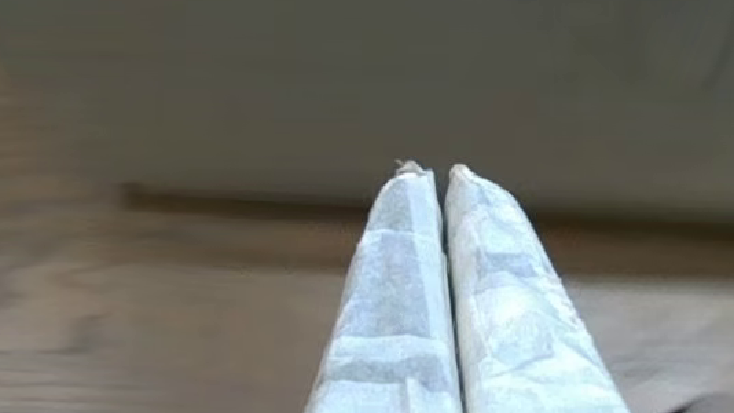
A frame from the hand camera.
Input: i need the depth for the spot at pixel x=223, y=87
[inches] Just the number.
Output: 26.9
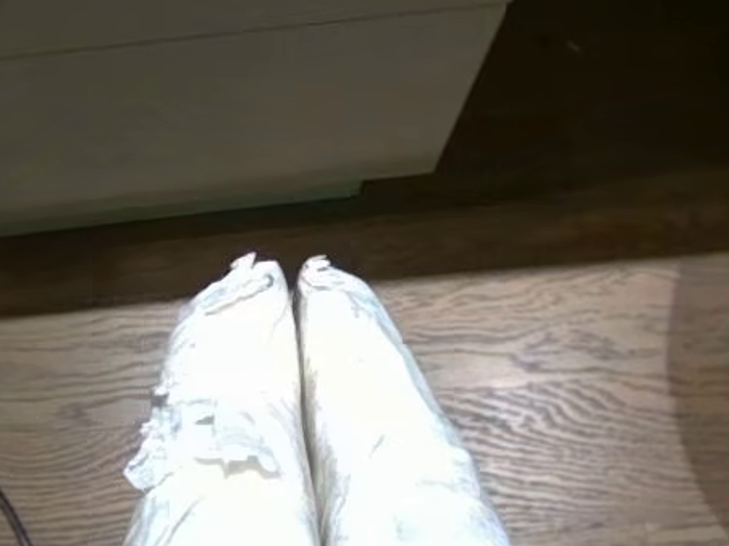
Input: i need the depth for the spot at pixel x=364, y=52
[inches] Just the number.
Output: 25.4
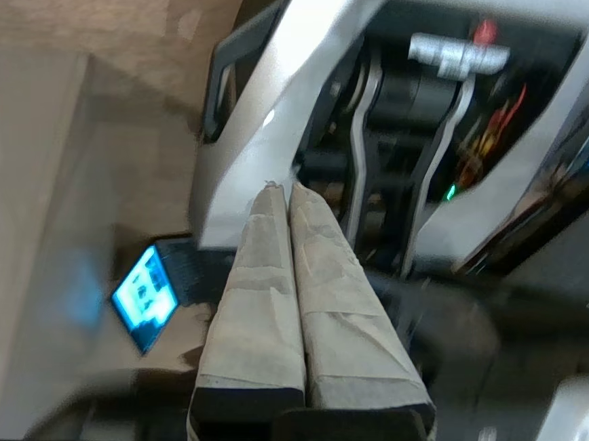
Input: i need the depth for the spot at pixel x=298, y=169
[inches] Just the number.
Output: 25.0
